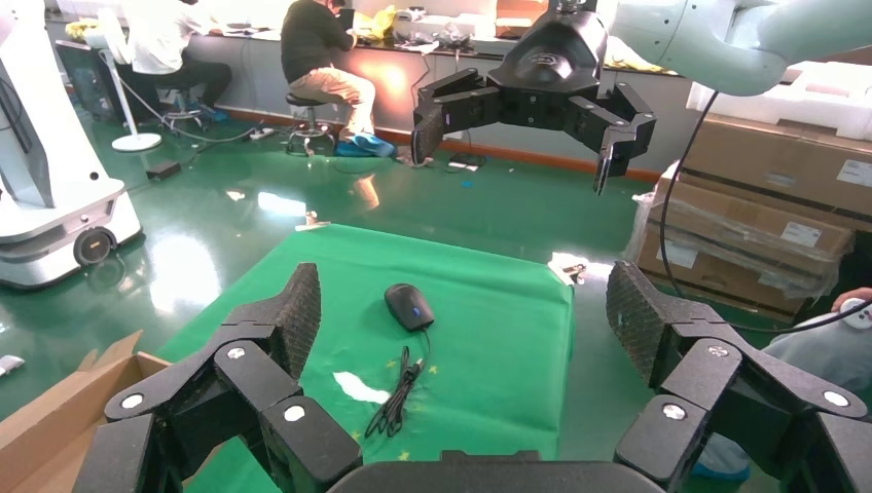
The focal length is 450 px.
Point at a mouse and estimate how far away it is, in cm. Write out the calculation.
Location: (408, 307)
Endpoints: (393, 315), (425, 299)
Apparent size = √((425 - 393)² + (315 - 299)²) = 36 px
Real size ≈ 6.0 cm
Distance from the camera = focal length × real size / apparent size = 450 × 6.0 / 36 = 75.0 cm
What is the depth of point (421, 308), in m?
0.743
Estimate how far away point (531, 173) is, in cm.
325.0
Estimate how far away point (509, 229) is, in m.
2.553
